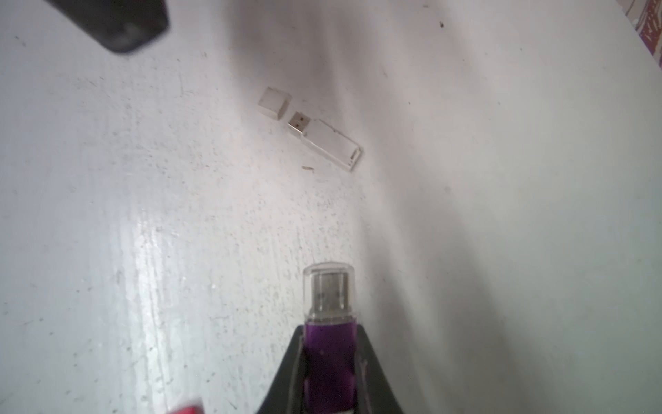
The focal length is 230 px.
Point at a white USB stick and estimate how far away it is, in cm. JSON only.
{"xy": [313, 131], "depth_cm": 16.3}
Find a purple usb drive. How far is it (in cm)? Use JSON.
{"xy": [329, 334], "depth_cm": 7.8}
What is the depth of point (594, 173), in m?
0.207
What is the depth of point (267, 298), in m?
0.138
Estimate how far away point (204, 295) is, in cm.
13.4
